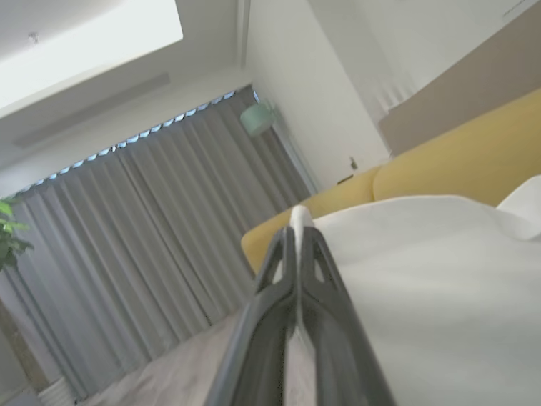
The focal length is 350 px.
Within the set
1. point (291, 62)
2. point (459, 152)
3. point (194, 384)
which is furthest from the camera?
point (291, 62)

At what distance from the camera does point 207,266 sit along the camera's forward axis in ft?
11.15

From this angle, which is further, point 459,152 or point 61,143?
point 61,143

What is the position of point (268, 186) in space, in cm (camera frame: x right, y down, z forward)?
(-1.6, -16.1, 354.3)

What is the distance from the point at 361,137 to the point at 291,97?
93.3 centimetres

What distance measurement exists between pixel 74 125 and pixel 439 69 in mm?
3068

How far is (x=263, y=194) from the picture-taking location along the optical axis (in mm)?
3530

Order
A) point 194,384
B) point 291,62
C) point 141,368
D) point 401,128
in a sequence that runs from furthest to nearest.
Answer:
point 141,368
point 291,62
point 194,384
point 401,128

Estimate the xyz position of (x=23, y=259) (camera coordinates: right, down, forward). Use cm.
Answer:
(-221.4, 50.5, 322.9)

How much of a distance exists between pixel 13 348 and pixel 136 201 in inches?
57.88

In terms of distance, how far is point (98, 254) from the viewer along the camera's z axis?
3.31 metres

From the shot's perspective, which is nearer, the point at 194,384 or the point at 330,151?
the point at 194,384

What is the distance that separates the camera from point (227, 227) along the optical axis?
11.342ft

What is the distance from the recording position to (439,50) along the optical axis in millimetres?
1534

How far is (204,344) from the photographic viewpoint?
9.222ft

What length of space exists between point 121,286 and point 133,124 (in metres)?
1.52

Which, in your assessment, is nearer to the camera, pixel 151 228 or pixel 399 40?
pixel 399 40

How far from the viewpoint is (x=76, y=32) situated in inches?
95.04

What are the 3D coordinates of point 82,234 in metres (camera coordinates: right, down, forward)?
(-1.721, 0.288, 3.309)

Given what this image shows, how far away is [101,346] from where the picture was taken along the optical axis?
3213 mm

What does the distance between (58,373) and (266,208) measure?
2.36m

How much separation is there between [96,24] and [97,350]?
2.69 metres

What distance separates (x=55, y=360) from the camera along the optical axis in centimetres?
315.8
